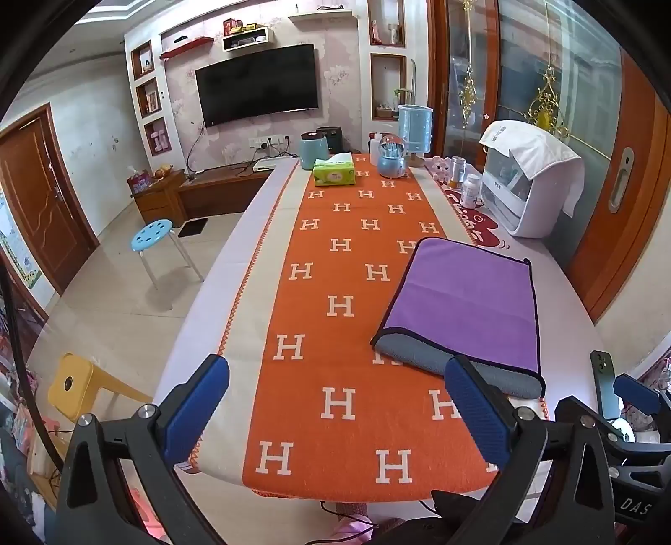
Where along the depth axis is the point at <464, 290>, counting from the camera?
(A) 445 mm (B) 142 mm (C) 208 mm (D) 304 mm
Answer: (A) 445 mm
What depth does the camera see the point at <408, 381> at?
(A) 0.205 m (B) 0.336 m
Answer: (B) 0.336 m
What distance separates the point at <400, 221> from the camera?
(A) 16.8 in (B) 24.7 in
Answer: (B) 24.7 in
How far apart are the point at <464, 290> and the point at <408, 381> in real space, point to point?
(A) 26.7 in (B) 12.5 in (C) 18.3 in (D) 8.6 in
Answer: (D) 8.6 in
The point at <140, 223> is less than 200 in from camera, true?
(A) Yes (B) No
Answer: (A) Yes
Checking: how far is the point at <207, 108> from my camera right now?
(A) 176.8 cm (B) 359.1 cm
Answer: (A) 176.8 cm
